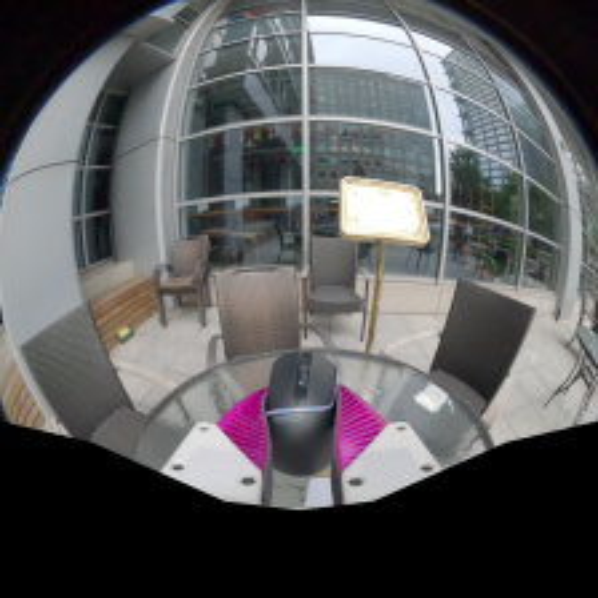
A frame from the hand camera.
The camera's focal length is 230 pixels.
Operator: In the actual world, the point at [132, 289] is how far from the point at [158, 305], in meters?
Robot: 0.48 m
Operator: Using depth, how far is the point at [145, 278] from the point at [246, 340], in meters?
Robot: 2.21 m
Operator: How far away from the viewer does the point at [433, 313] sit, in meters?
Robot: 2.75 m
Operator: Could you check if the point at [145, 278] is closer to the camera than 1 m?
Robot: No
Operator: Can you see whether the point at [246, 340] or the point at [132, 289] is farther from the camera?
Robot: The point at [132, 289]
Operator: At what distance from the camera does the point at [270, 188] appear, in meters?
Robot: 2.69 m
